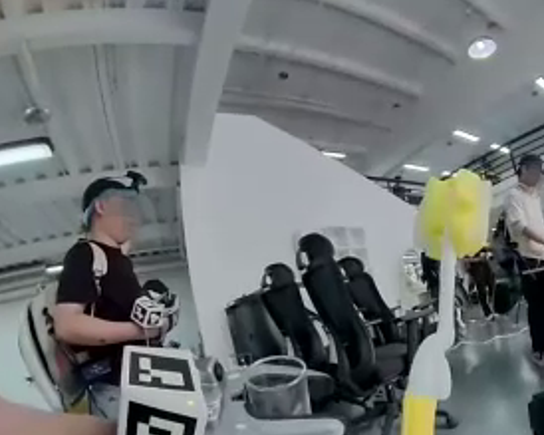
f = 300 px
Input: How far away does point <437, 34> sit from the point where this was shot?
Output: Maybe 560.4 centimetres.
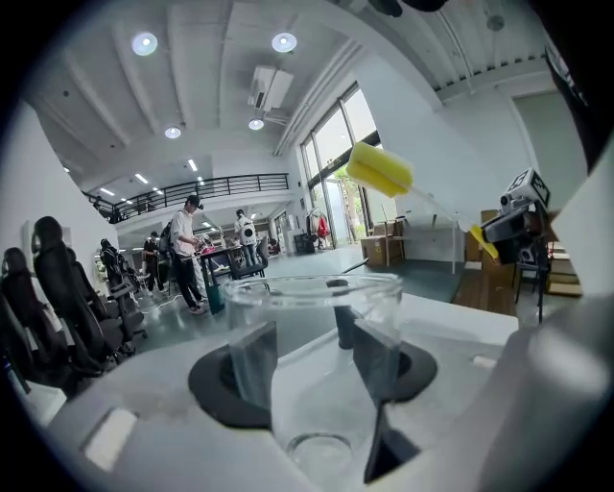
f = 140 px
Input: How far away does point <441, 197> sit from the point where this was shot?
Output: Maybe 162.7 centimetres.
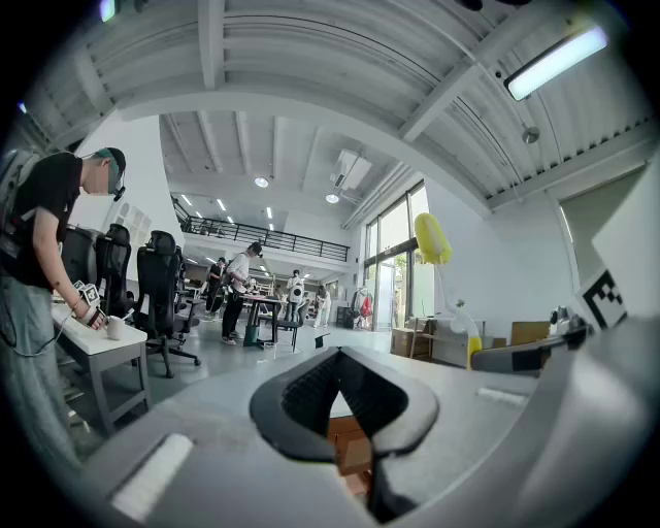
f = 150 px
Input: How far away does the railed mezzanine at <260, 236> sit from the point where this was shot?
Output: Maybe 607.1 centimetres.
